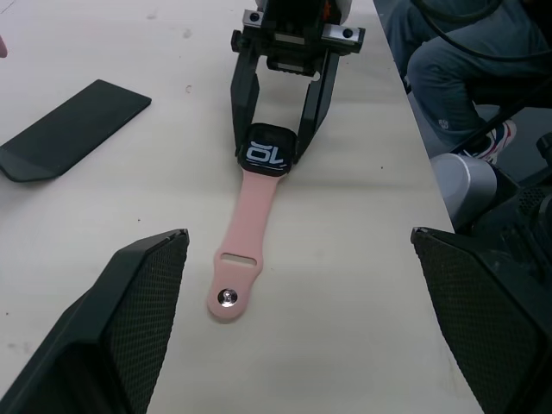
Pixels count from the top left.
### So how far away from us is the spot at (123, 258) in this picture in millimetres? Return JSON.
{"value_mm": 74}

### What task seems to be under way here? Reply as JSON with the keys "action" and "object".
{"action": "gripping or handling", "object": "smartwatch"}

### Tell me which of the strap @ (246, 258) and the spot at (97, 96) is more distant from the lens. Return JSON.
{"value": "spot at (97, 96)"}

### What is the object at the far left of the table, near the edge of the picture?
A flat, dark rectangular object

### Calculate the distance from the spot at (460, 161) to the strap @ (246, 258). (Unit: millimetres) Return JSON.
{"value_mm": 343}

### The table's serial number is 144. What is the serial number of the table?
The table's serial number is 144.

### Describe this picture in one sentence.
A robot gripper holds a smartwatch with a pink band over a white table, with a flat dark object to the left and part of a seated person at the upper right.

